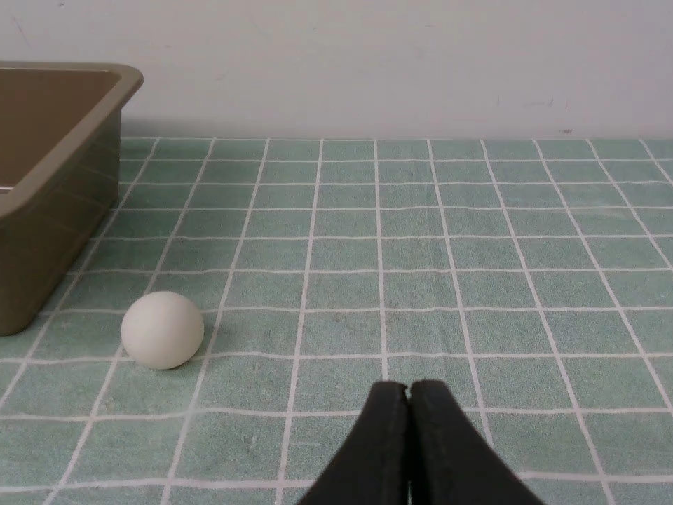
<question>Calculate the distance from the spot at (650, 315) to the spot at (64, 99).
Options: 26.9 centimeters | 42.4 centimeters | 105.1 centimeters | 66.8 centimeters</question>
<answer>42.4 centimeters</answer>
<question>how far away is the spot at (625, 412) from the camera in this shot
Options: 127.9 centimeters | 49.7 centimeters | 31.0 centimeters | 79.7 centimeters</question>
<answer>31.0 centimeters</answer>
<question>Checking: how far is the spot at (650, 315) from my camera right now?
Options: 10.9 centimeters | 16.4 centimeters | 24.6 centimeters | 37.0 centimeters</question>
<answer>37.0 centimeters</answer>
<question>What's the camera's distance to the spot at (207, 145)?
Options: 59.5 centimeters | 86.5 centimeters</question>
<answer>59.5 centimeters</answer>
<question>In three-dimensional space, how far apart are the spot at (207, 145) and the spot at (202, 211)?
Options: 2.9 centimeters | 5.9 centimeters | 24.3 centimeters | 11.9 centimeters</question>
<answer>11.9 centimeters</answer>
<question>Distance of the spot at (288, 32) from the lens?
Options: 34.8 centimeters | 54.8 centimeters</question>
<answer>54.8 centimeters</answer>
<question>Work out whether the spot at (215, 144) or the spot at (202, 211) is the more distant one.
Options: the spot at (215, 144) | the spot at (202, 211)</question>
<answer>the spot at (215, 144)</answer>
